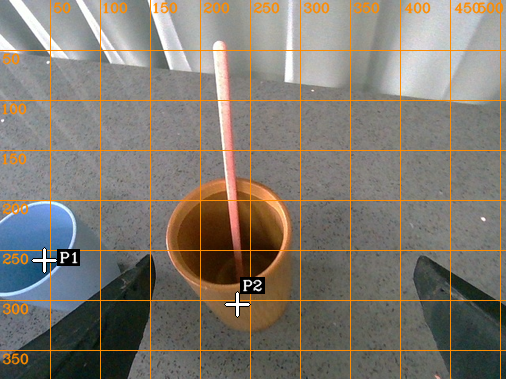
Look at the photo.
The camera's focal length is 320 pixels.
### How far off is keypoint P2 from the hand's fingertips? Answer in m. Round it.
0.12

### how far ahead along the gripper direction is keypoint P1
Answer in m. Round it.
0.15

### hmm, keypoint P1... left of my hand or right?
left

